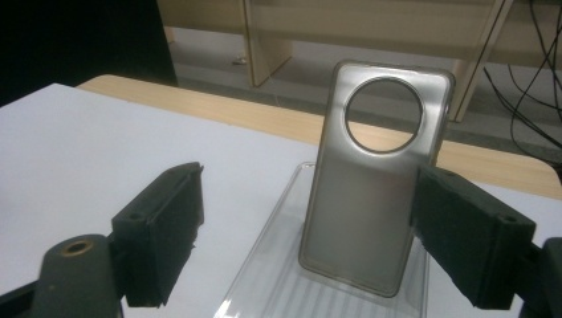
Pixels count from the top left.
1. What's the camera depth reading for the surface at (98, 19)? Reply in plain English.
129.8 centimeters from the camera.
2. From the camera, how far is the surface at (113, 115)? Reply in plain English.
Maybe 44.9 centimeters.
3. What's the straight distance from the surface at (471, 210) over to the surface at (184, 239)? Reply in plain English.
Approximately 7.8 centimeters.
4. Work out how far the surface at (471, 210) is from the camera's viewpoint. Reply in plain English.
7.4 centimeters.
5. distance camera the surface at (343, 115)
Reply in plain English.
Around 21.2 centimeters.
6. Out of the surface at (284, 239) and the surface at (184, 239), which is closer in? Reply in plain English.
The surface at (184, 239), I think.
